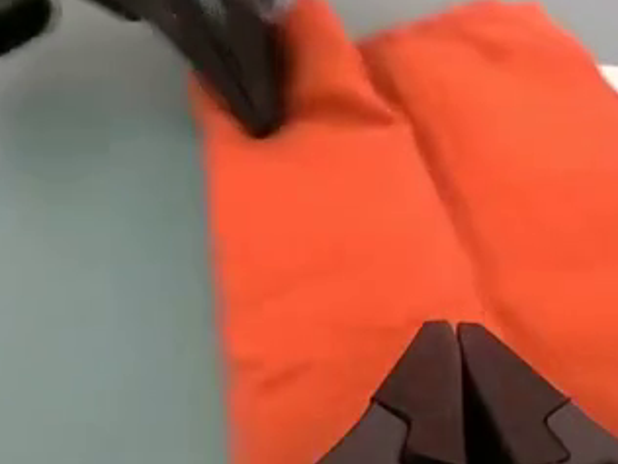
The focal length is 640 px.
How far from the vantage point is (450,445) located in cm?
6.4

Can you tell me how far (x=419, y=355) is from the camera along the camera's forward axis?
8.7 centimetres

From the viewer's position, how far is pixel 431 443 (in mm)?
63

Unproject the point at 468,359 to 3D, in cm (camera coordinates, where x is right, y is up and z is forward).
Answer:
(2.2, -1.8, 8.5)

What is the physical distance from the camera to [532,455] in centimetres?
6.0

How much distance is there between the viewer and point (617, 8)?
28.8cm

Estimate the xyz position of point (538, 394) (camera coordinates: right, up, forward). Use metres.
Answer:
(0.028, -0.020, 0.073)

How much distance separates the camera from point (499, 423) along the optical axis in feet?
0.221

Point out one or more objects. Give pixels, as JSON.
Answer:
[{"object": "cloth", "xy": [534, 241]}]

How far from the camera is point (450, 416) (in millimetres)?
69

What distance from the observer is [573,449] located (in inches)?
2.36
